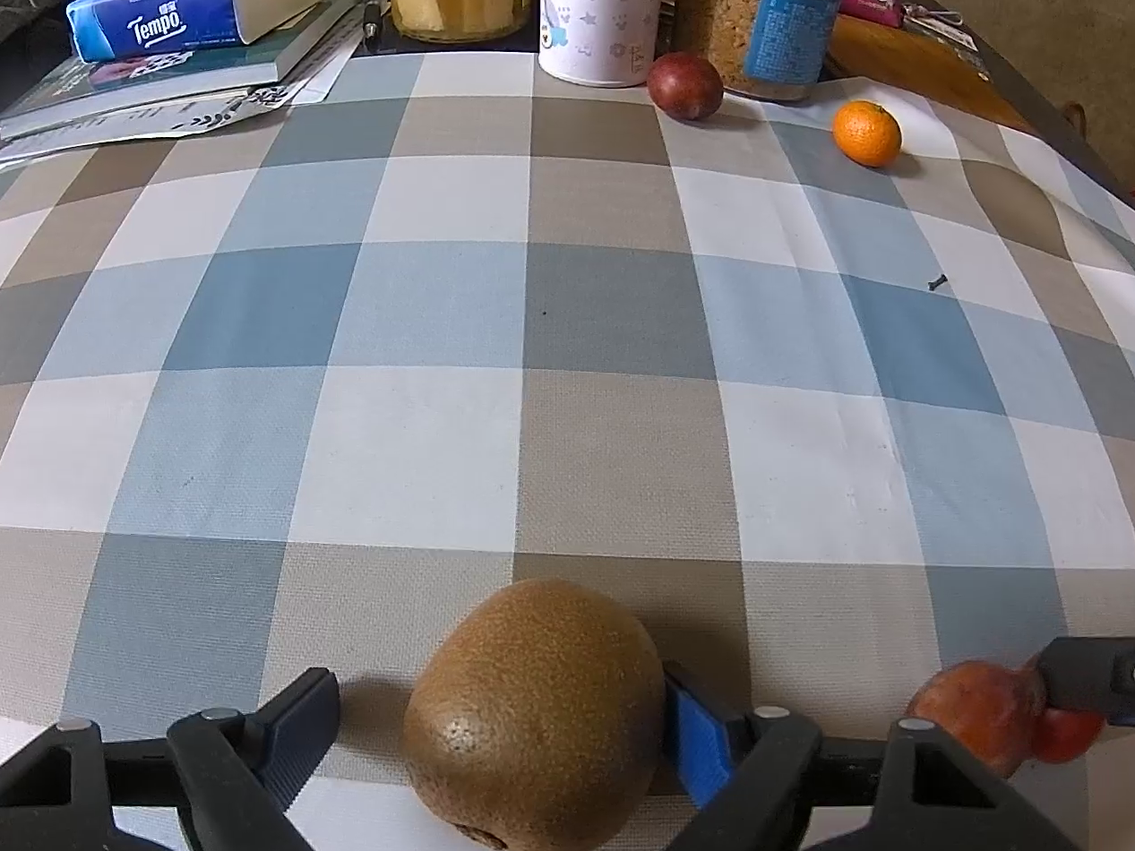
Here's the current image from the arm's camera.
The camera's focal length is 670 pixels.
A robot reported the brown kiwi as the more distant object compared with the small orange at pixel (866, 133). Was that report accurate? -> no
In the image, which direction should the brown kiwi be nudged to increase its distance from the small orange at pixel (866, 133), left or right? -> left
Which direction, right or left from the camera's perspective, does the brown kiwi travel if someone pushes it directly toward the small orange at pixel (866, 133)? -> right
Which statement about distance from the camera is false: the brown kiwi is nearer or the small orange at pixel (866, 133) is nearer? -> the small orange is nearer
